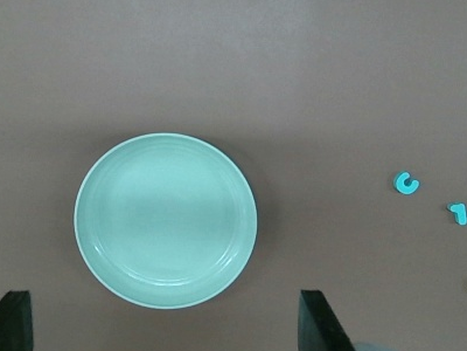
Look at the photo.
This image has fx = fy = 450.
Input: Let me know whether the green plate exceeds 40 centimeters in width. True or false?
Output: false
